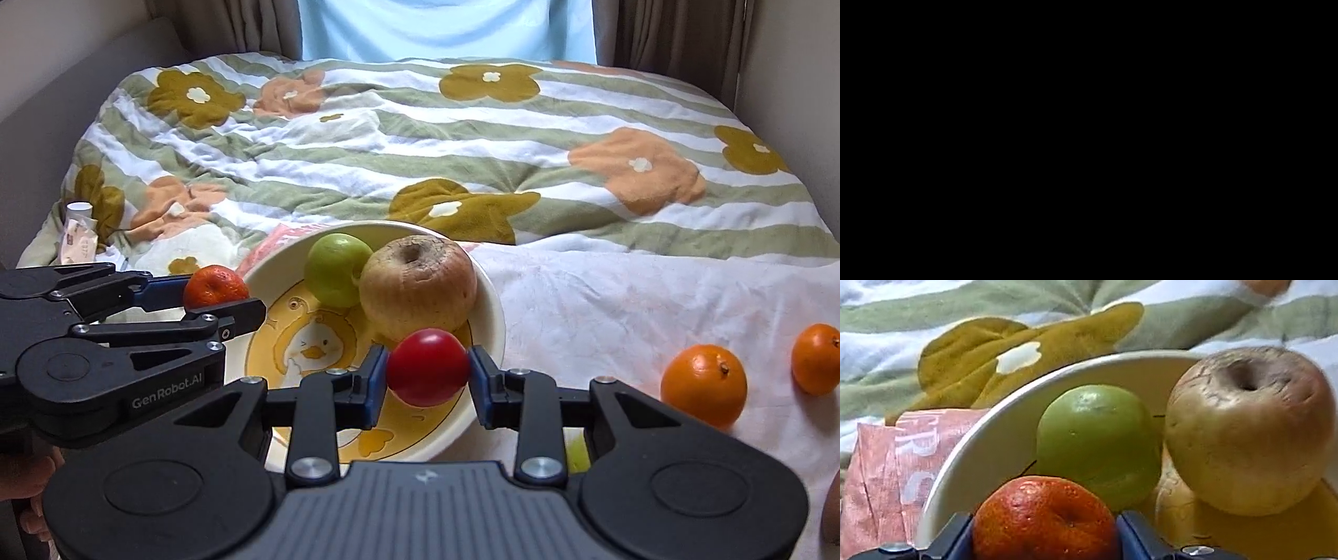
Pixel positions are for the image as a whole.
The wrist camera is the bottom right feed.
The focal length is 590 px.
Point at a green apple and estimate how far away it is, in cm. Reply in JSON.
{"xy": [1098, 441], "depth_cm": 22.2}
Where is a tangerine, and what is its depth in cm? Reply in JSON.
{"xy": [1046, 546], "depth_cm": 12.3}
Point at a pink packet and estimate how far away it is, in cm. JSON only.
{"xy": [883, 477], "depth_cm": 26.4}
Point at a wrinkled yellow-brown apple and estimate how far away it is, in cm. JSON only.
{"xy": [1250, 430], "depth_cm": 20.3}
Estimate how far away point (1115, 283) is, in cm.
72.3
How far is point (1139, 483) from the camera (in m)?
0.23
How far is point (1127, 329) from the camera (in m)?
0.62
